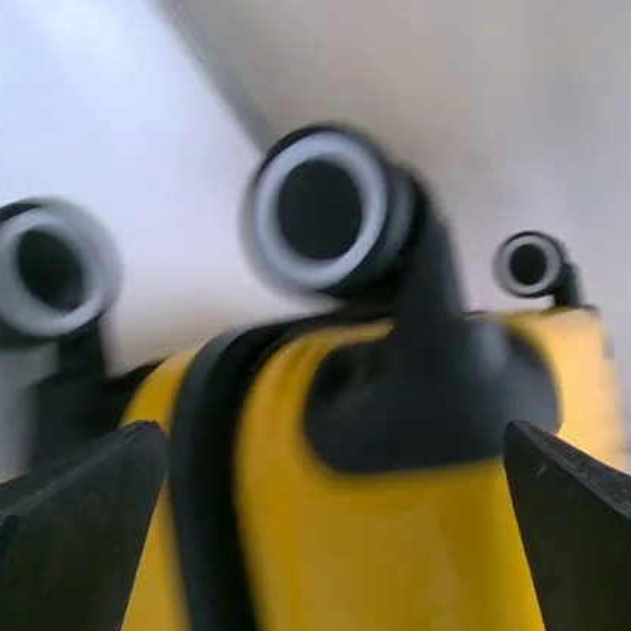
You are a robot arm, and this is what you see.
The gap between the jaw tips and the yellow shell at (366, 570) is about 2 in.
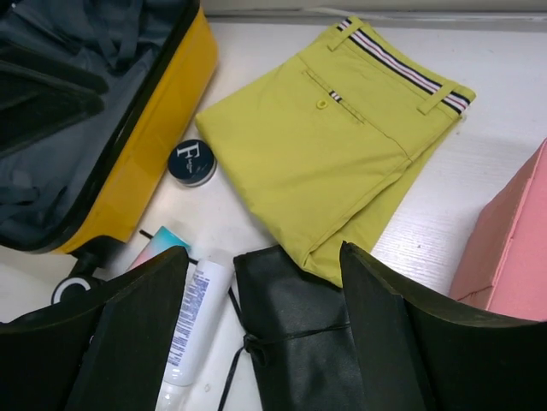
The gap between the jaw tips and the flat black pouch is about 9 in.
